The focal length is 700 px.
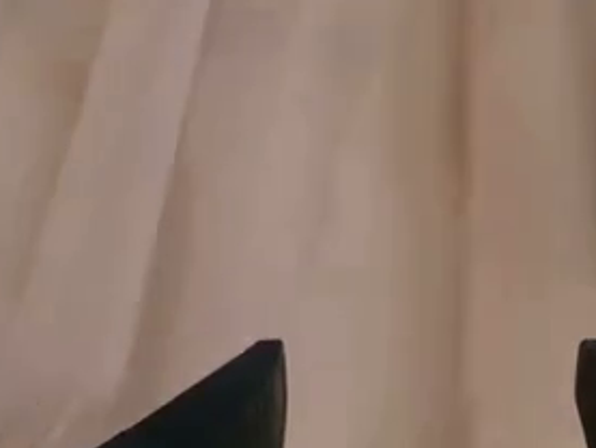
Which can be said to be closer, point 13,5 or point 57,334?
point 57,334

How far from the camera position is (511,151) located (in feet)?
1.139

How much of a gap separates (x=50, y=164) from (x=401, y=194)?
15.8 cm

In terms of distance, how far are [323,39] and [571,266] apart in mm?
170

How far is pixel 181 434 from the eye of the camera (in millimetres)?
74

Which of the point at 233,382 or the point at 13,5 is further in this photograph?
the point at 13,5

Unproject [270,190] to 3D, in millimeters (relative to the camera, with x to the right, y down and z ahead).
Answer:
(-12, -15, 327)

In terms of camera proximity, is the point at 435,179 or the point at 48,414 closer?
the point at 48,414

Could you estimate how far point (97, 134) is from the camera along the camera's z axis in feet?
1.092

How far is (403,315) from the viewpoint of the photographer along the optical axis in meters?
0.305

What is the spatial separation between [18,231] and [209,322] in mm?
89

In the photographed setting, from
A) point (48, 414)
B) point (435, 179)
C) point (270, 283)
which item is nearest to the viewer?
point (48, 414)

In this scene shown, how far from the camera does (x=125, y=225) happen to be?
31.4 cm

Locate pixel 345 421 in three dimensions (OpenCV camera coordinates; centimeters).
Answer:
(2.0, 8.0, 28.3)

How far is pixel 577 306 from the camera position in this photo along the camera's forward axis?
31.2 centimetres

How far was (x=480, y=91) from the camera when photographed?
1.190 feet

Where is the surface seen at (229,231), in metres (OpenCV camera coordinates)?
(-0.030, 0.004, 0.316)

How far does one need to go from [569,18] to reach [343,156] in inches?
6.58

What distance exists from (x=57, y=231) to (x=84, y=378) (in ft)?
0.215

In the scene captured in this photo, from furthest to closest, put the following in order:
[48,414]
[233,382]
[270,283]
1. [270,283]
2. [48,414]
3. [233,382]

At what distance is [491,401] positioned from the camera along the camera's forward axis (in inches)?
11.42

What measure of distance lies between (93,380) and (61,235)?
65 millimetres

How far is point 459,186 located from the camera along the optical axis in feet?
1.103
